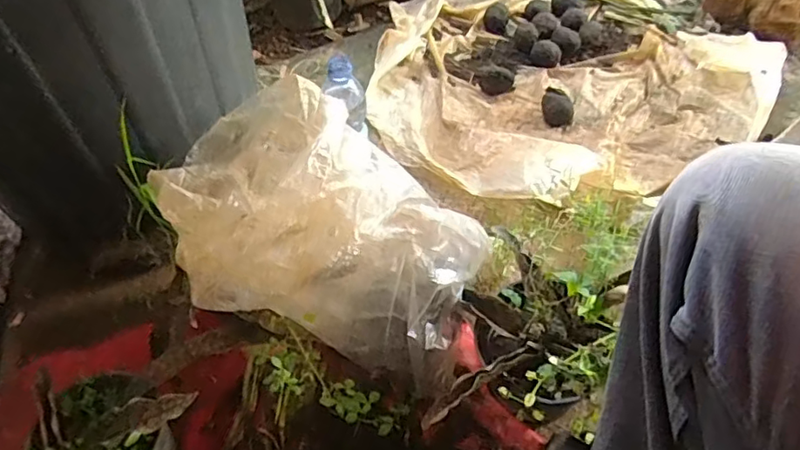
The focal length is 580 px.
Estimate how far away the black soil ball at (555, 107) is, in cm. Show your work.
Endpoints: (556, 88), (556, 128)
Physical span ≈ 6.6 cm
Span in pixels = 128 - 88 = 40 px
Depth = focal length · physical span / span in pixels = 580 · 6.6 / 40 = 95.7 cm
